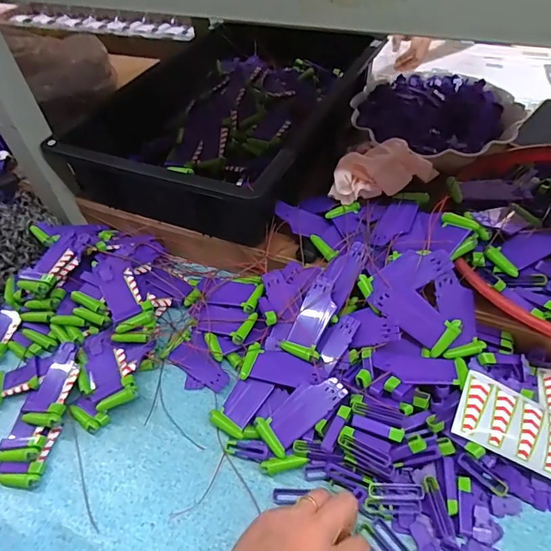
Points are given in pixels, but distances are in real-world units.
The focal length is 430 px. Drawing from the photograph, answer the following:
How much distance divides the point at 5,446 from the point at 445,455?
422mm

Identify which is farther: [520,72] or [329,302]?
[520,72]

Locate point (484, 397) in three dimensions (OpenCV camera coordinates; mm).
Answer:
(186, 109, 386)

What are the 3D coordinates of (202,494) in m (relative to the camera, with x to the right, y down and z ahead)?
(-0.067, 0.203, 0.402)

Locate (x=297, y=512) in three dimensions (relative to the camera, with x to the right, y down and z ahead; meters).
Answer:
(0.016, 0.177, 0.323)

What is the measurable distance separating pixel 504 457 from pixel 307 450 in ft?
0.559

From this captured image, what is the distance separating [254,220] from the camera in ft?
1.600

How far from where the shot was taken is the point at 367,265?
45.9cm

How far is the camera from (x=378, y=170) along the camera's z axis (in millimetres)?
488

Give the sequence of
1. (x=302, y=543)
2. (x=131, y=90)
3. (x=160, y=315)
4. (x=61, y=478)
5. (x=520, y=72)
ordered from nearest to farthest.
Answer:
(x=302, y=543) < (x=61, y=478) < (x=160, y=315) < (x=131, y=90) < (x=520, y=72)

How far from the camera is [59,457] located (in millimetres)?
433

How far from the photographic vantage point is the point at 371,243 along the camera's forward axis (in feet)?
1.520

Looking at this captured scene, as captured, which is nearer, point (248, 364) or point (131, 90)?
point (248, 364)

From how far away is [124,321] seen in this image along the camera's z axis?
0.477m

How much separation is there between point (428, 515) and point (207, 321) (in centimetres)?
28.7

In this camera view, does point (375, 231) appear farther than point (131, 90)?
No

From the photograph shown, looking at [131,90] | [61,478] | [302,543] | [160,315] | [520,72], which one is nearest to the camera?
[302,543]

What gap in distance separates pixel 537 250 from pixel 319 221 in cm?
22.7

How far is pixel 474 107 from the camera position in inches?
23.66

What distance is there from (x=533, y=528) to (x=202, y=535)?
0.280m

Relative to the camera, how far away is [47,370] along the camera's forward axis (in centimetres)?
47.7

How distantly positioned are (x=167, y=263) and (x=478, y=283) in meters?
0.369

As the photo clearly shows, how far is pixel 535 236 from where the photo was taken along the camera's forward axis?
44.5 centimetres
